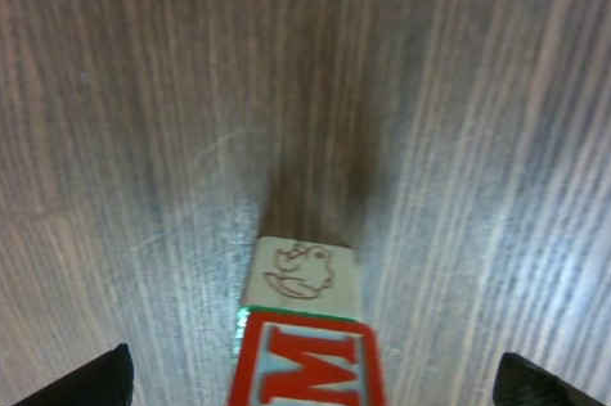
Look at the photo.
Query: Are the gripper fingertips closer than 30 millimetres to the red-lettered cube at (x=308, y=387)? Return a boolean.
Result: true
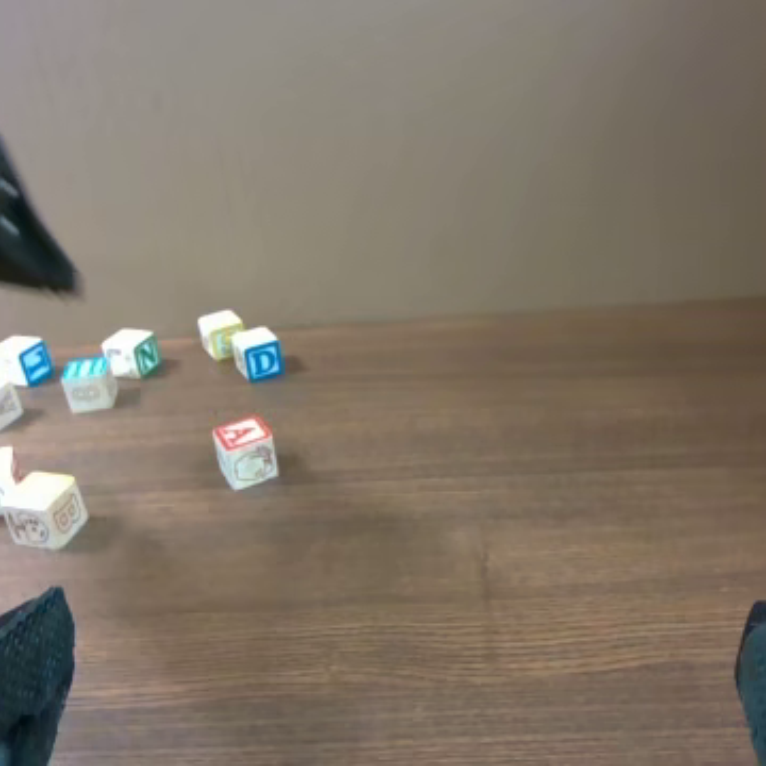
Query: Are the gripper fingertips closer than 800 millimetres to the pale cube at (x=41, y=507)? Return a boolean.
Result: true
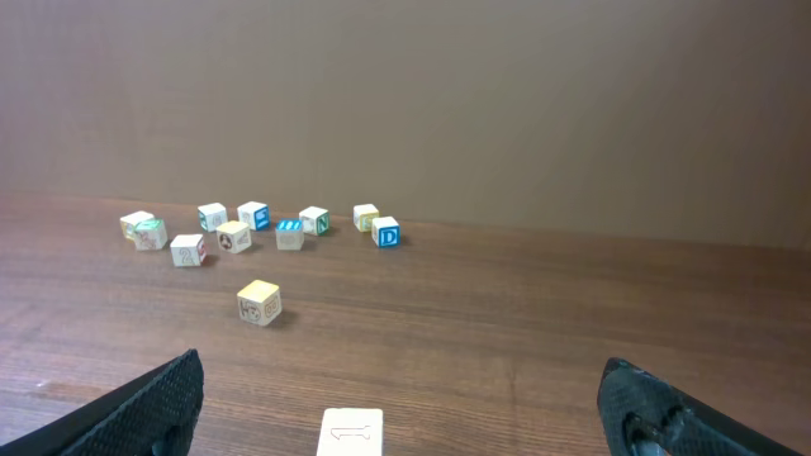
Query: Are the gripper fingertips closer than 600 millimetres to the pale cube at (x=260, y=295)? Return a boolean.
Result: true
